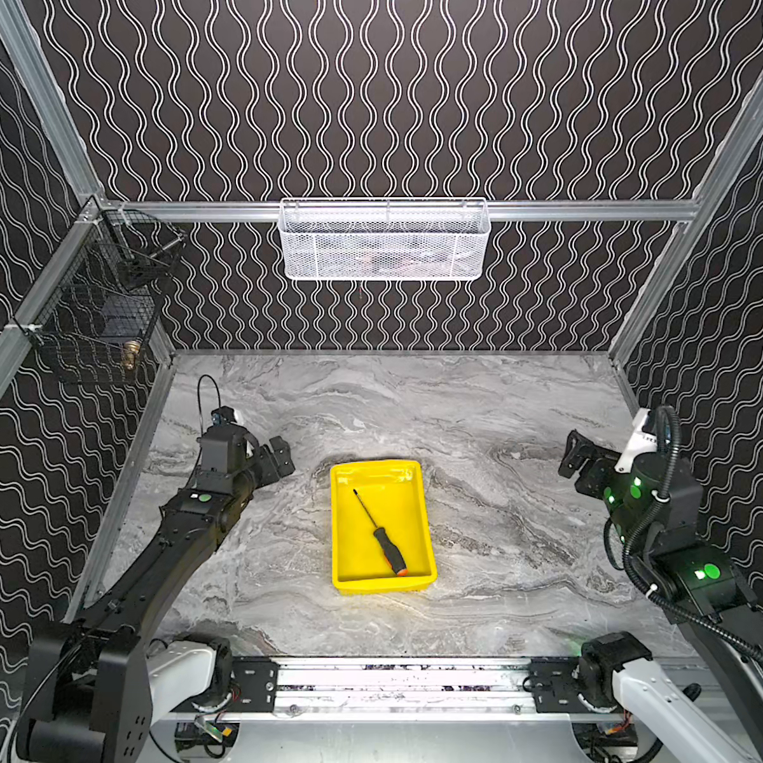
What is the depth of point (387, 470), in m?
0.978
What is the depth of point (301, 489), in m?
0.985
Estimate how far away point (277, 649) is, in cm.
79.9
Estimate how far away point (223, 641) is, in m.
0.684
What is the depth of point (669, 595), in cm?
48.9
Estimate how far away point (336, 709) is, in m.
0.749
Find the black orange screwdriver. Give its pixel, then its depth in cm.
(391, 555), 87.6 cm
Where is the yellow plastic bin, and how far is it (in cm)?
(393, 494), 96.5 cm
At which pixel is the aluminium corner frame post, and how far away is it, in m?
(662, 282), 1.067 m
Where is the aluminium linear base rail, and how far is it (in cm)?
(306, 689), 76.8 cm
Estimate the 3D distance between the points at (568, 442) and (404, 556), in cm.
36.7
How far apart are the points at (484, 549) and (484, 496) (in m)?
0.111
